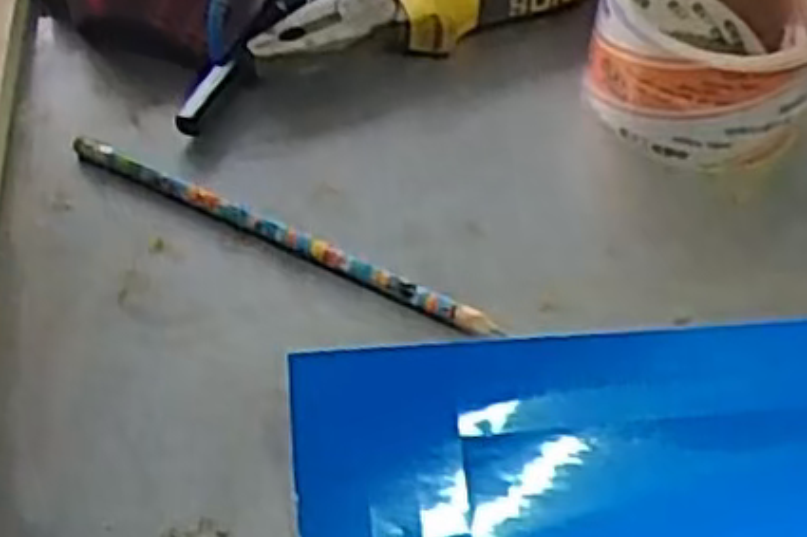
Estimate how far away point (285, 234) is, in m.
0.423
